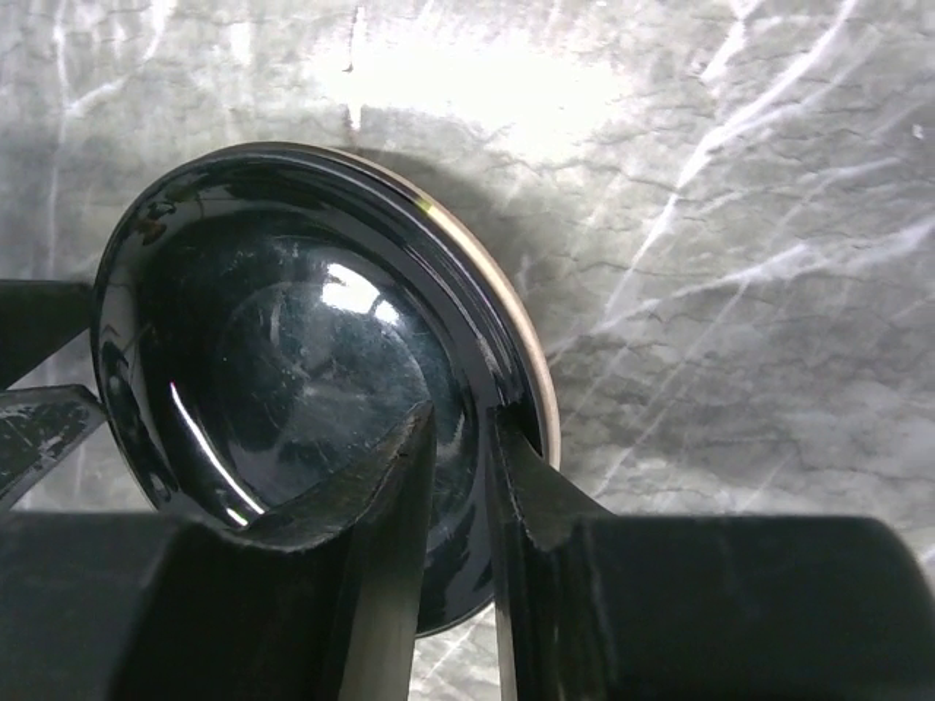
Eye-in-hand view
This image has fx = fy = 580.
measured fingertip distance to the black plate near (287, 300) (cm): 6.5
